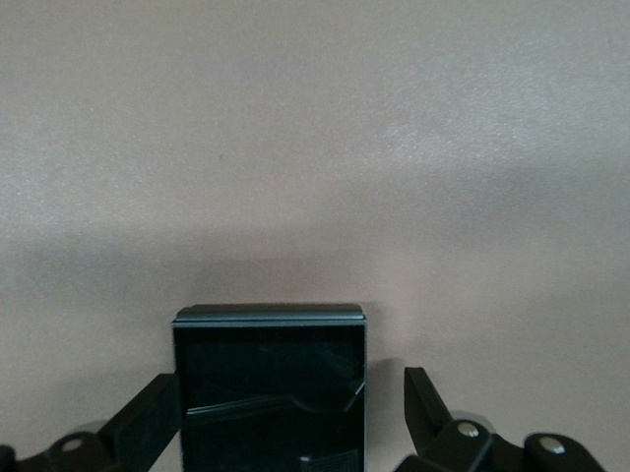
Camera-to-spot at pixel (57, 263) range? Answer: Approx. 14.9 cm.
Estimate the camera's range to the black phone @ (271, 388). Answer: Approx. 13.8 cm.
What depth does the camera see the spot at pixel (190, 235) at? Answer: Approx. 14.9 cm.
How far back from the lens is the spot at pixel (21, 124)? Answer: Approx. 14.4 cm.
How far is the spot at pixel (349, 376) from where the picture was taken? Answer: Approx. 13.9 cm.
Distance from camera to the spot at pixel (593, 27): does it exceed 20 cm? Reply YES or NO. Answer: NO.
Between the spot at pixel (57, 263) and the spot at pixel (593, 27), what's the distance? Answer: Approx. 22.5 cm.
